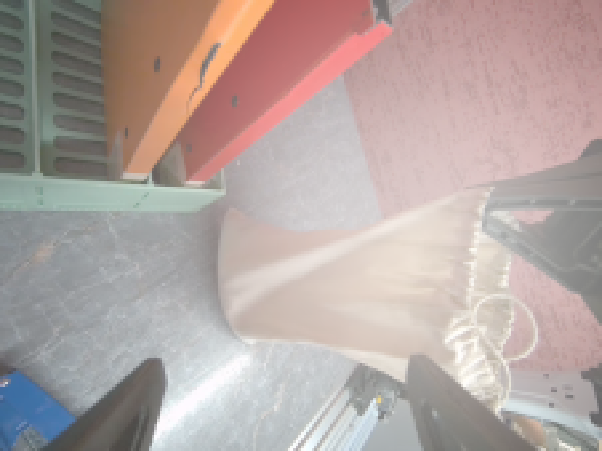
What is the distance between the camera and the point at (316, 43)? approximately 129 millimeters
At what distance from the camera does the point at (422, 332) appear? approximately 162 millimeters
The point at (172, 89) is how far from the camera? approximately 130 millimeters
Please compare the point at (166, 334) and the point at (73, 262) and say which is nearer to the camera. the point at (73, 262)
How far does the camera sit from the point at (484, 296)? approximately 168 millimeters
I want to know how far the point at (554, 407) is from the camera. approximately 338 millimeters
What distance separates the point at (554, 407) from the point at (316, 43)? approximately 478 millimeters
